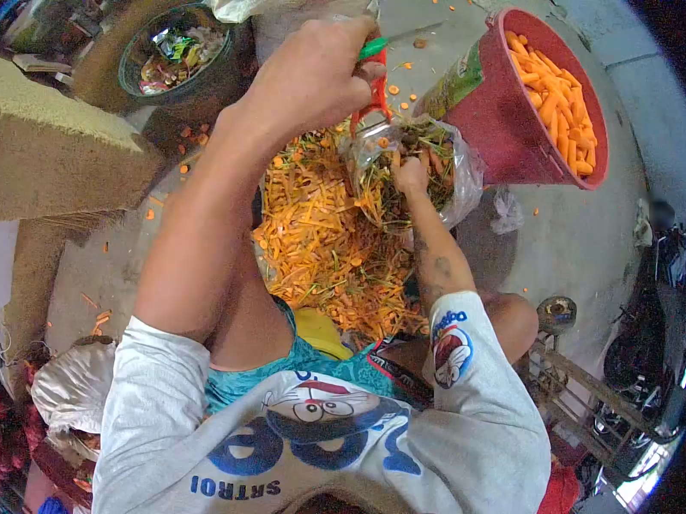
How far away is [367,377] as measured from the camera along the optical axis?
44.8 centimetres

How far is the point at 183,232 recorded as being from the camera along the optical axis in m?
0.175

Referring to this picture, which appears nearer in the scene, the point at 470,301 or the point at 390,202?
the point at 470,301

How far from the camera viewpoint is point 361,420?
22.4 centimetres

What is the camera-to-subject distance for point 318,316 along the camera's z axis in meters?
0.803

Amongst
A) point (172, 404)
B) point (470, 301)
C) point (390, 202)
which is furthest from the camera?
point (390, 202)

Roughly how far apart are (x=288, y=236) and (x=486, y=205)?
2.382 feet

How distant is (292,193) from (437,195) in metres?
0.392

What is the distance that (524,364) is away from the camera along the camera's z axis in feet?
3.628

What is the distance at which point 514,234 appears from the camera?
36.91 inches

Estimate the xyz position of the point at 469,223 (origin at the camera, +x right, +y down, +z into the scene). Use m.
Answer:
(0.461, -0.120, 0.875)

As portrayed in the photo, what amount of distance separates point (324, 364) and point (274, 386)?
15.0cm

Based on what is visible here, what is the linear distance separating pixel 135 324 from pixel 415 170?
567 mm

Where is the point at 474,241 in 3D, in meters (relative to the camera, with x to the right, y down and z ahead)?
(0.487, -0.059, 0.888)

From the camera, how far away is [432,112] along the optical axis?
631 mm

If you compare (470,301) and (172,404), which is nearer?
(172,404)

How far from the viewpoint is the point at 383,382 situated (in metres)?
0.444

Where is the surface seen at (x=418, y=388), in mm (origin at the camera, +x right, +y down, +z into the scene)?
(135, 224, 403)

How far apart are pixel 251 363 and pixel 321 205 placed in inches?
17.42

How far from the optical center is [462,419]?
20.9cm

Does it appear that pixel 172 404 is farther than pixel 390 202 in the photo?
No

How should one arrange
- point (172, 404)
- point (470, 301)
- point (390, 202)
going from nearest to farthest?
1. point (172, 404)
2. point (470, 301)
3. point (390, 202)

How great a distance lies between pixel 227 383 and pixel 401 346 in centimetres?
33.3
